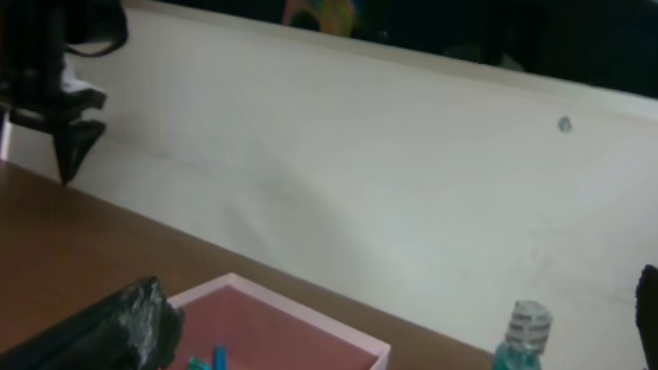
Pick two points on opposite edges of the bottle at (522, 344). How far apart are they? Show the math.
True span ≈ 3.1 cm
Edge pixels: (502, 341), (542, 348)
Span in the image = √((542 − 502)² + (348 − 341)²) = 41 px
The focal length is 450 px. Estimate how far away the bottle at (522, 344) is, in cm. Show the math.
Distance from the camera = focal length × true span ÷ span in the image = 450 × 3.1 ÷ 41 = 34.0 cm
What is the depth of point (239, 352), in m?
0.481
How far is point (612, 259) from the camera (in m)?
0.575
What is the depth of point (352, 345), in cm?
42.6
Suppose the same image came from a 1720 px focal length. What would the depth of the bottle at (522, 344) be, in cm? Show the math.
Distance from the camera = focal length × true span ÷ span in the image = 1720 × 3.1 ÷ 41 = 130.0 cm
